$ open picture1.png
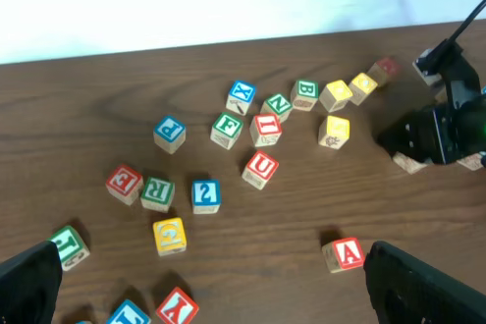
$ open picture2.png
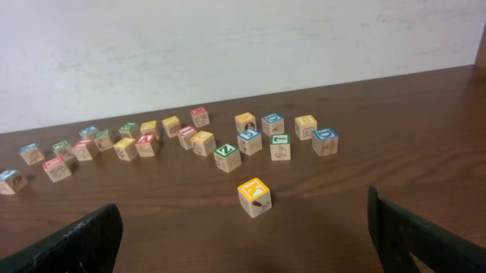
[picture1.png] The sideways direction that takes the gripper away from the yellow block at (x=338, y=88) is left.
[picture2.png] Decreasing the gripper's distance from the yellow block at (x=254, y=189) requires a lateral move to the right.
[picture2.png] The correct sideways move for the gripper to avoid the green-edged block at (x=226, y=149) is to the right.
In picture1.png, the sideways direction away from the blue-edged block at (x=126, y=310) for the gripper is right.
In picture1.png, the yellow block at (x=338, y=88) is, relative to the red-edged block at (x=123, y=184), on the right.
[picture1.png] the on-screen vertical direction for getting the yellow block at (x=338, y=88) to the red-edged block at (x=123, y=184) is down
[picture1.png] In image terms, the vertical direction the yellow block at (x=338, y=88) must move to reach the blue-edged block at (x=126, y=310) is down.
